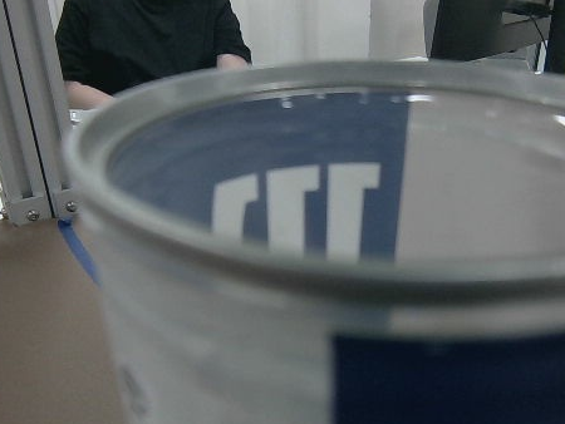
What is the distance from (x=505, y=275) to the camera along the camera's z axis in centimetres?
10.2

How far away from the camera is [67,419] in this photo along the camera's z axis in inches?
12.46

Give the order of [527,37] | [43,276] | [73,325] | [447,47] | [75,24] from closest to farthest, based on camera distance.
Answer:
[73,325] → [43,276] → [447,47] → [527,37] → [75,24]

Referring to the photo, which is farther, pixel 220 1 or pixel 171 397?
pixel 220 1

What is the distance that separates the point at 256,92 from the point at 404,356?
129 millimetres

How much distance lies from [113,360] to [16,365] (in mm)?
56

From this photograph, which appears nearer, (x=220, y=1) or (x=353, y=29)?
(x=220, y=1)

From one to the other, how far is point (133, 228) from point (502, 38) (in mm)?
1078

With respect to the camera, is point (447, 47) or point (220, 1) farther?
point (220, 1)

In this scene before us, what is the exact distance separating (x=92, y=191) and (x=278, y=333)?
54mm

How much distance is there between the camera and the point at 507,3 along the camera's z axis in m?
1.014

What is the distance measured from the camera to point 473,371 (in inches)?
3.84

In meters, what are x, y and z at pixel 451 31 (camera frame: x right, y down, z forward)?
(0.270, -0.287, 0.930)

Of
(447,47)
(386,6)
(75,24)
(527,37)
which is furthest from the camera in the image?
(386,6)

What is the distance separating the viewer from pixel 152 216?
0.108m

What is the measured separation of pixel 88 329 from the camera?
15.32 inches

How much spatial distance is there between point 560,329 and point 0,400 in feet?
1.048

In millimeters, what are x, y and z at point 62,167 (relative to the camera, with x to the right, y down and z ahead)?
(-189, -38, 519)

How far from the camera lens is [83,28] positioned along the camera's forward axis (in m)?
1.532

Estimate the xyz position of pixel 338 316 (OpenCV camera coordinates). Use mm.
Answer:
(9, 17, 96)

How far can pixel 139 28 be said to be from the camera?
1.553m

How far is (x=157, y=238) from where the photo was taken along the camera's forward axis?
0.105 meters
